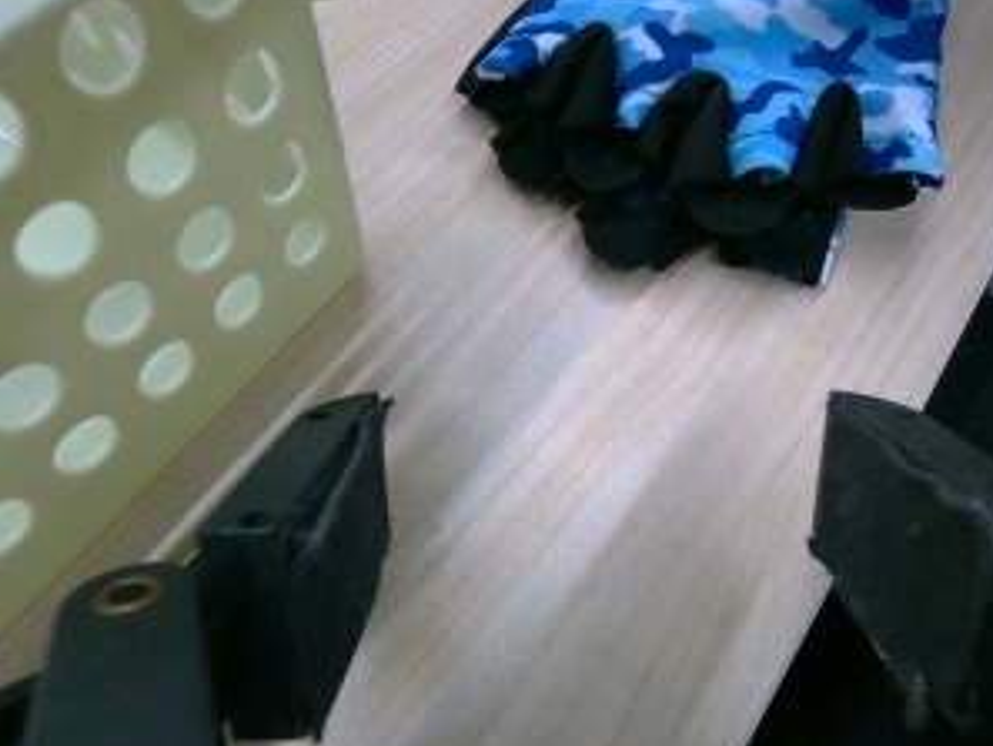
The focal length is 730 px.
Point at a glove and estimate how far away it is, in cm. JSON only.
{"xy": [720, 112], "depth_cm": 14.4}
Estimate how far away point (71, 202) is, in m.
0.078
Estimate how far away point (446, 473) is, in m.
0.126
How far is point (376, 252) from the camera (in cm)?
14.7
